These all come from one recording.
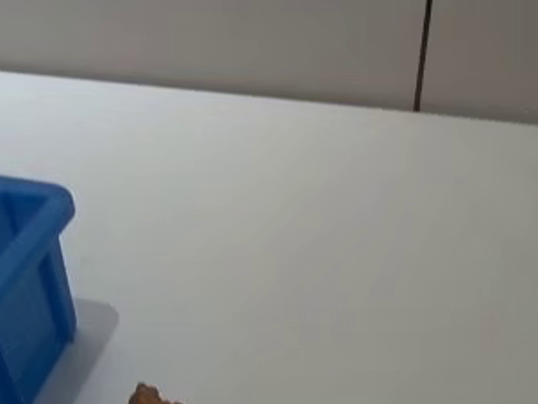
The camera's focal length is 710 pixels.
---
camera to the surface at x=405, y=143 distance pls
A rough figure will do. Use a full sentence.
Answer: In camera coordinates, the surface at x=405, y=143 has a depth of 489 mm.
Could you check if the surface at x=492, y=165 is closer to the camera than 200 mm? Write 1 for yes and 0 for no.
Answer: 0
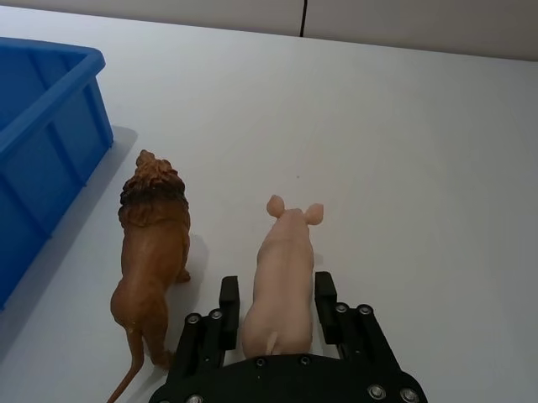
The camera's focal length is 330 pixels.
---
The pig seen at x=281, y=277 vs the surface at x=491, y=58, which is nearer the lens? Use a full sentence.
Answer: Of the pig seen at x=281, y=277 and the surface at x=491, y=58, nearest the camera position is the pig seen at x=281, y=277.
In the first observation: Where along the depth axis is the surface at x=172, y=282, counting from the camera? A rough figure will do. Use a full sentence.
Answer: The camera is separated from the surface at x=172, y=282 by 373 mm.
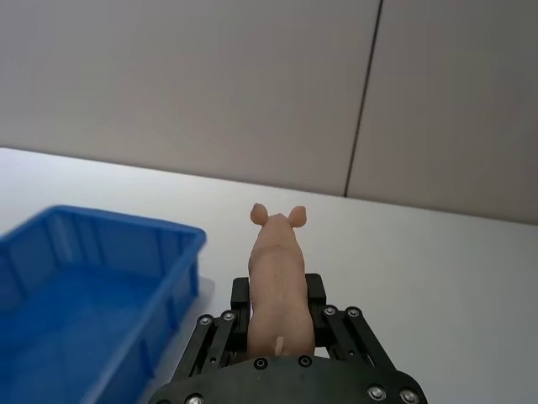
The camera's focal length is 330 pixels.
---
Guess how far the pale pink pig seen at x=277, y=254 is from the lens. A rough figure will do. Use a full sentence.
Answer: From where the picture was taken, the pale pink pig seen at x=277, y=254 is about 164 mm away.
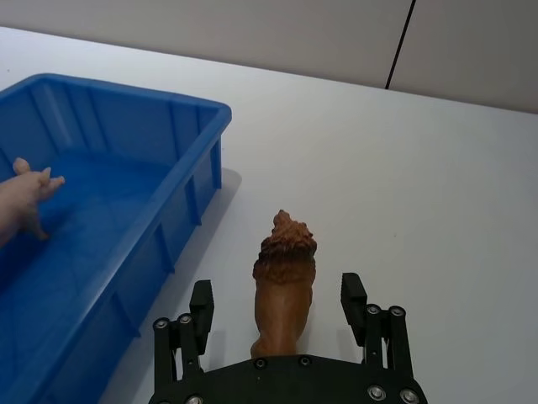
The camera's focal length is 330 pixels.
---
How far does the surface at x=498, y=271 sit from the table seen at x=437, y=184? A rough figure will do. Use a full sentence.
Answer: A string stretched from the table seen at x=437, y=184 to the surface at x=498, y=271 would measure 101 mm.
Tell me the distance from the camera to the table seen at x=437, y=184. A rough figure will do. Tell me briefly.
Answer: The depth of the table seen at x=437, y=184 is 322 mm.
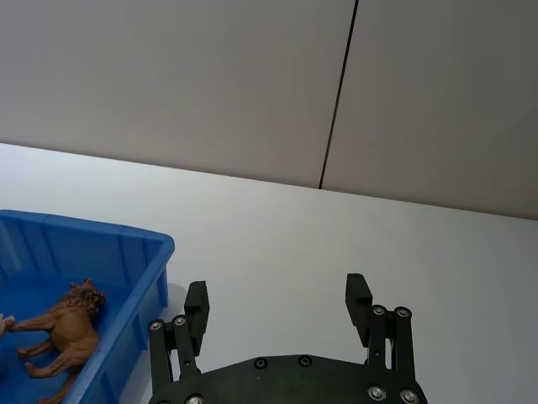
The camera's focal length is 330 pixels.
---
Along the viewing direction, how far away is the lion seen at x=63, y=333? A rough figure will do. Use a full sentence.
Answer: From the lens, the lion seen at x=63, y=333 is about 257 mm away.
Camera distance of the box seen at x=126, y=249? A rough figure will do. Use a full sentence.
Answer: From the lens, the box seen at x=126, y=249 is about 305 mm away.
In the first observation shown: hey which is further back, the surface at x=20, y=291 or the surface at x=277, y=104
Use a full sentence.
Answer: Out of the surface at x=20, y=291 and the surface at x=277, y=104, the one further from the camera is the surface at x=277, y=104.
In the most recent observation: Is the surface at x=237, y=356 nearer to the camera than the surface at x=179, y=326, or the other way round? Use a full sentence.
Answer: Out of the surface at x=179, y=326 and the surface at x=237, y=356, closest to the camera is the surface at x=179, y=326.
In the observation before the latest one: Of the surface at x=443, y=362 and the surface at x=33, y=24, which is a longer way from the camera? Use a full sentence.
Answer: Checking the surface at x=443, y=362 against the surface at x=33, y=24, the farther from the camera turns out to be the surface at x=33, y=24.
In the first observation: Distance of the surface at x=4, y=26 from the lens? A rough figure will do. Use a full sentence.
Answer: The image puts the surface at x=4, y=26 at a depth of 572 mm.
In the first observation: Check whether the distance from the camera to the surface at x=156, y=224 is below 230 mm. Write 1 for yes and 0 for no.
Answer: 0
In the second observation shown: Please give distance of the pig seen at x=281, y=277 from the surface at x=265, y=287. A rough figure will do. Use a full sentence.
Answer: The estimated distance from the surface at x=265, y=287 to the pig seen at x=281, y=277 is 9 mm.
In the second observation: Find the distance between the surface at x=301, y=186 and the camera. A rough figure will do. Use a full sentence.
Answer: The range from the camera to the surface at x=301, y=186 is 258 mm.
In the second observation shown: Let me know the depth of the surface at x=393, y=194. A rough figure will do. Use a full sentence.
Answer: The surface at x=393, y=194 has a depth from the camera of 258 mm.
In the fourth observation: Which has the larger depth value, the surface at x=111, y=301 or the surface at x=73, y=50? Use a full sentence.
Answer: From the camera's viewpoint, the farther of the surface at x=111, y=301 and the surface at x=73, y=50 is the surface at x=73, y=50.
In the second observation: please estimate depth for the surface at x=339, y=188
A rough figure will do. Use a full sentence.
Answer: The range from the camera to the surface at x=339, y=188 is 259 mm.
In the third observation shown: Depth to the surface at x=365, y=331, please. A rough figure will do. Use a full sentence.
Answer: Along the camera's viewing axis, the surface at x=365, y=331 is 136 mm out.
